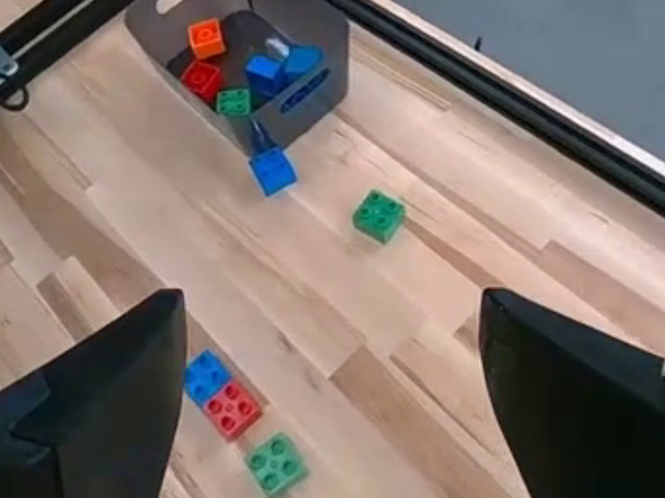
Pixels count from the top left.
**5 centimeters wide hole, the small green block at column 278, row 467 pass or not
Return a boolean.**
true

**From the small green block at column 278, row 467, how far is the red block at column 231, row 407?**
roughly 5.6 centimeters

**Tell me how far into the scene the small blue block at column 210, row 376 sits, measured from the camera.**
roughly 48.3 centimeters

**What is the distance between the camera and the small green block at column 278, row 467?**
roughly 44.2 centimeters

